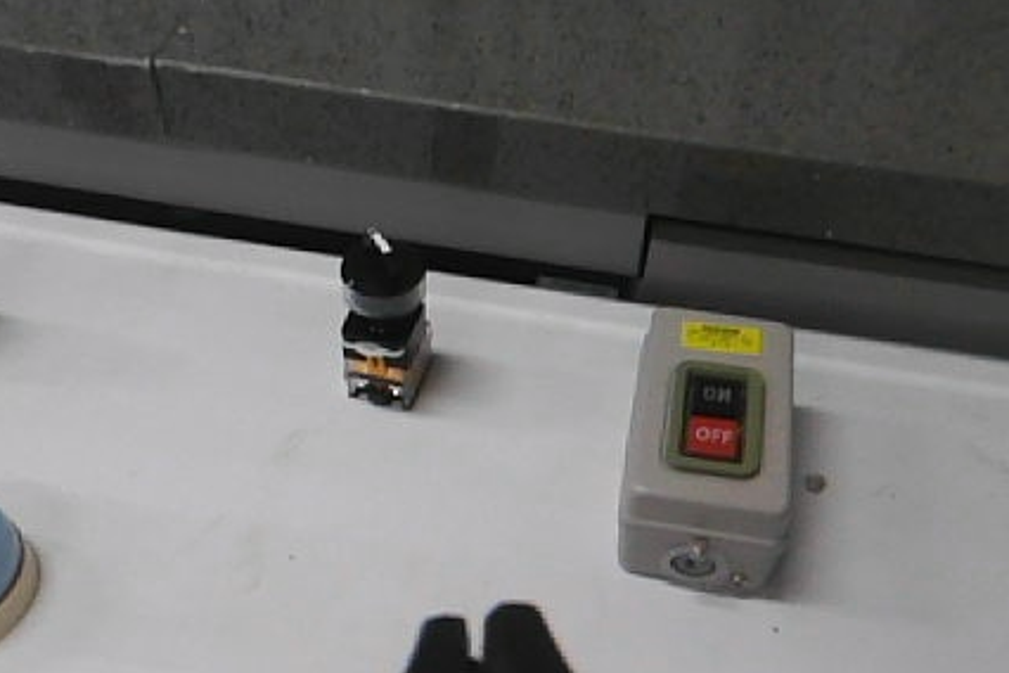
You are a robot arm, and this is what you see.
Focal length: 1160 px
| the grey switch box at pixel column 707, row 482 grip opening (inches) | 2.3 |
